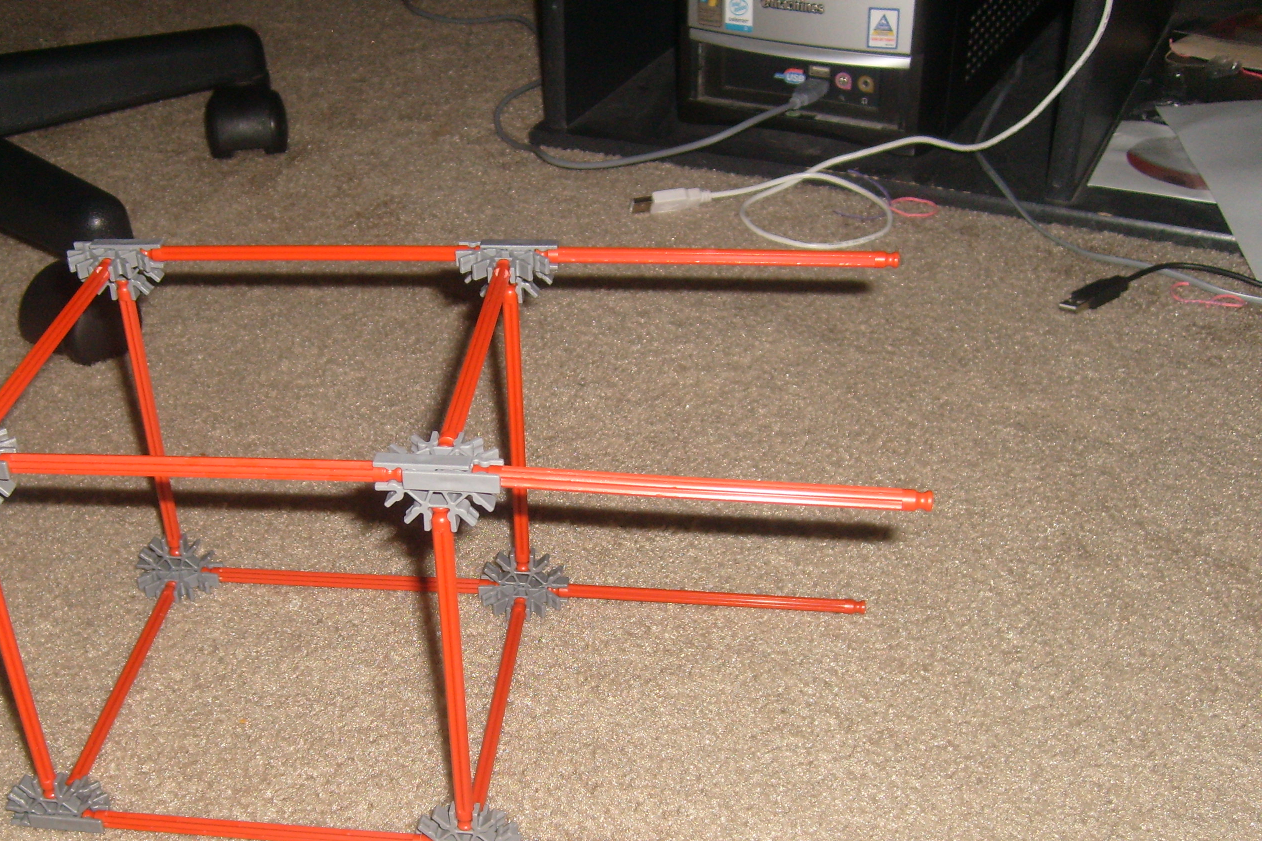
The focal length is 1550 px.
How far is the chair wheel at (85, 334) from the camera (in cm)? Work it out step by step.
Edges: (21, 298), (126, 345)
Physical span ~ 6.3 cm
Span in pixels = sqrt((126 - 21)**2 + (345 - 298)**2) = 115 px
Distance = focal length * physical span / span in pixels = 1550 * 6.3 / 115 = 84.9 cm
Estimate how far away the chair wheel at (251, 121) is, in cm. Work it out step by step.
Edges: (204, 121), (287, 121)
Physical span ~ 5.8 cm
Span in pixels = 287 - 204 = 83 px
Distance = focal length * physical span / span in pixels = 1550 * 5.8 / 83 = 108.3 cm
